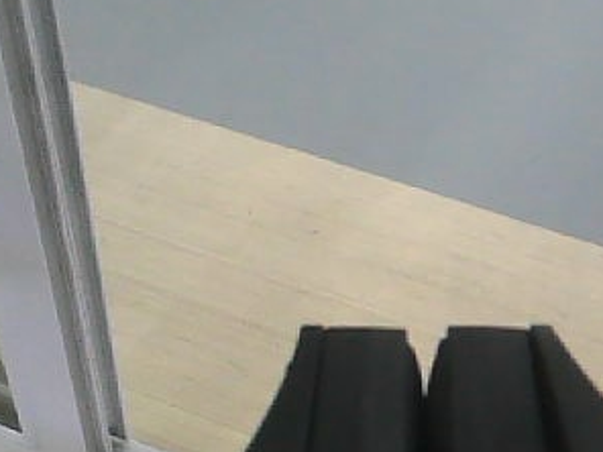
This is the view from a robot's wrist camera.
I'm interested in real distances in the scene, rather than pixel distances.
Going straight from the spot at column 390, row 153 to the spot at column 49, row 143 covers 3 feet.
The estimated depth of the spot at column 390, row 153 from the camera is 5 feet.
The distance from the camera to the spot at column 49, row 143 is 3 feet.
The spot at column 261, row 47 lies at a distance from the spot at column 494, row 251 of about 2 feet.
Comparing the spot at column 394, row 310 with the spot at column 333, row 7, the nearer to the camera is the spot at column 394, row 310.
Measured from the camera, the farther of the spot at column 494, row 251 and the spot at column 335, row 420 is the spot at column 494, row 251.
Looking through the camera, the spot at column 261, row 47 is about 6 feet away.
